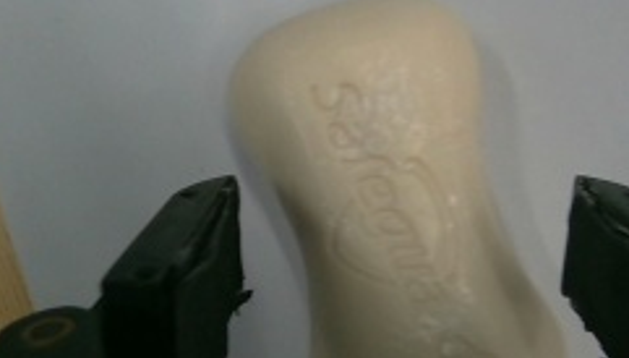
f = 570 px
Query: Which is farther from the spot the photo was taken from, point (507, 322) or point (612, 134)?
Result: point (612, 134)
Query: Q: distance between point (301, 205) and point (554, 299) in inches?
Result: 2.6
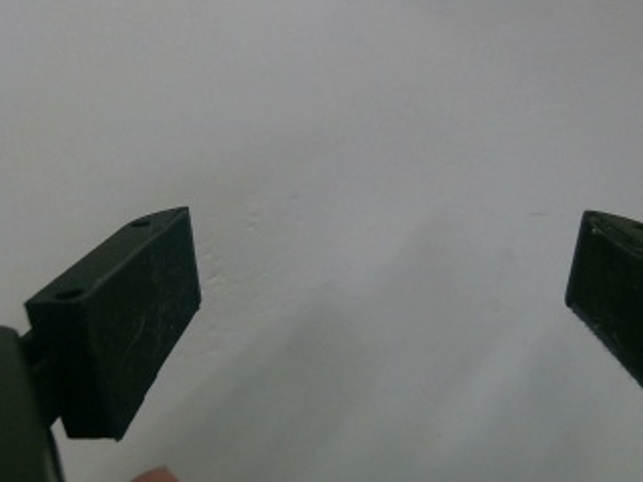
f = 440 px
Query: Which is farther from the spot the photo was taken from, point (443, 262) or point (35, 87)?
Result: point (35, 87)
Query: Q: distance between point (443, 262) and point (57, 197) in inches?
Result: 5.5
